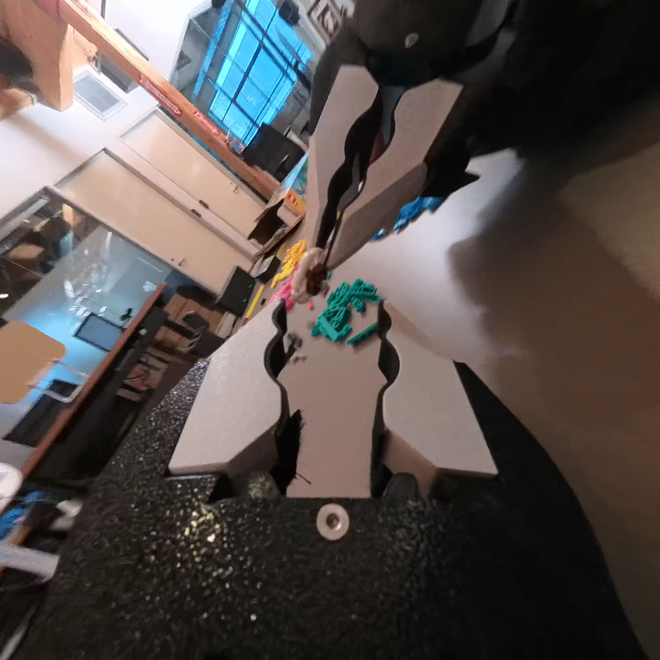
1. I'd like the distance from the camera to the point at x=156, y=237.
388 cm.
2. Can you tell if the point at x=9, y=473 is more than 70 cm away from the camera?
No.
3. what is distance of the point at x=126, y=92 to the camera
400 cm.
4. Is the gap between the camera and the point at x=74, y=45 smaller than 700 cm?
Yes.
